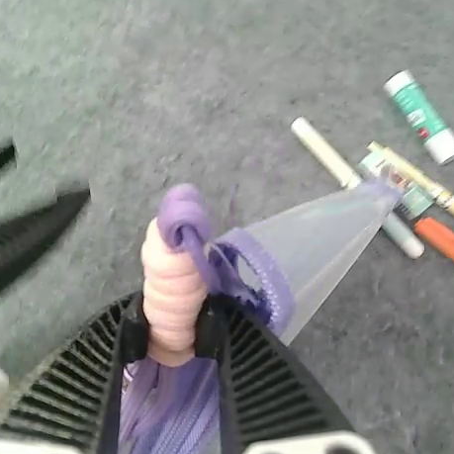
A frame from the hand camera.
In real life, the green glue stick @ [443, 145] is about 75 millimeters long.
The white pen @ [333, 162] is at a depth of 334 millimeters.
